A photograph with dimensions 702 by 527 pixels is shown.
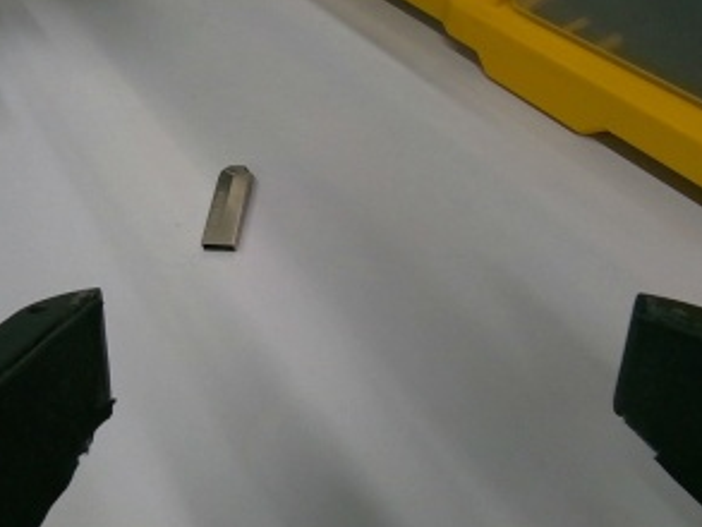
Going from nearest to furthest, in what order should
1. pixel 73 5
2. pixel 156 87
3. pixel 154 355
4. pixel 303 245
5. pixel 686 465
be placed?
pixel 686 465 < pixel 154 355 < pixel 303 245 < pixel 156 87 < pixel 73 5

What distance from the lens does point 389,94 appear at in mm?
231

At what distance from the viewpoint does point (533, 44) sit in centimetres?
20.9

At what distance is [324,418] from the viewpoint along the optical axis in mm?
149

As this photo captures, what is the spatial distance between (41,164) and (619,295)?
0.740 ft

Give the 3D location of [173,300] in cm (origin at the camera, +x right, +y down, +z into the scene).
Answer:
(-6.0, 1.3, 17.2)

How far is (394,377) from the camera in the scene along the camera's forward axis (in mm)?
156

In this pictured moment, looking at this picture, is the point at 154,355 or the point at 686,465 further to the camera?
the point at 154,355

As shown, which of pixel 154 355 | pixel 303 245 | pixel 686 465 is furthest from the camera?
pixel 303 245

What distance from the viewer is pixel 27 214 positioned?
195 mm

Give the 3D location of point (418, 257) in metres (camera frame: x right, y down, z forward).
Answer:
(0.023, -0.002, 0.181)

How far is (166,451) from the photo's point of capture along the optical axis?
14.3 cm

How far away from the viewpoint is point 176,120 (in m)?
0.225

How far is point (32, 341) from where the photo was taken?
0.065 meters

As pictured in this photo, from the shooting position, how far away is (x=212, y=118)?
0.225 meters

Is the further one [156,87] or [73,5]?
[73,5]

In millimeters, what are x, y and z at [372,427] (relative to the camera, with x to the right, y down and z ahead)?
(6, 46, 148)

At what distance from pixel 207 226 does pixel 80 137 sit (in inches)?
3.35

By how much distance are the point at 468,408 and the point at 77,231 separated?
15.2cm

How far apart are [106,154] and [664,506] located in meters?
0.225

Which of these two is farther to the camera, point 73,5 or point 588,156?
point 73,5

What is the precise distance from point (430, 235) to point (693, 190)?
0.320ft

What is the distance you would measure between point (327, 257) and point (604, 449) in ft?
0.326
